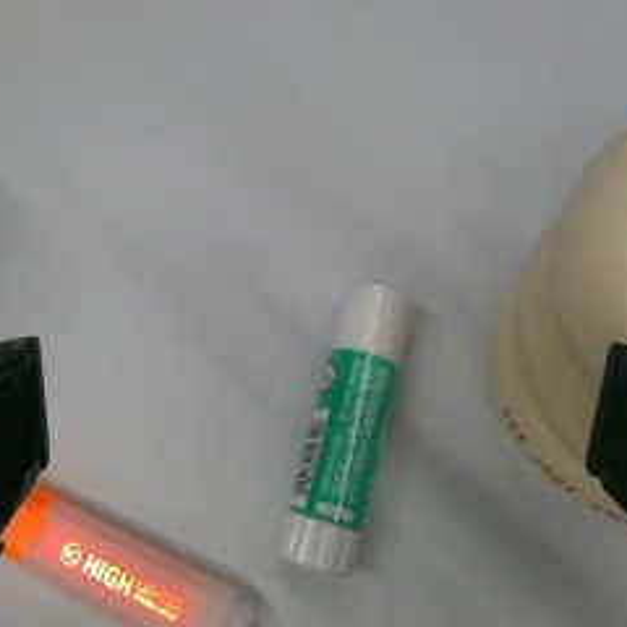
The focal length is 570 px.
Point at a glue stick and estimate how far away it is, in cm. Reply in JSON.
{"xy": [325, 515], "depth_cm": 17.5}
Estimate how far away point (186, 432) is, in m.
0.22
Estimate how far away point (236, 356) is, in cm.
22.4
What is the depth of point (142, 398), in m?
0.22
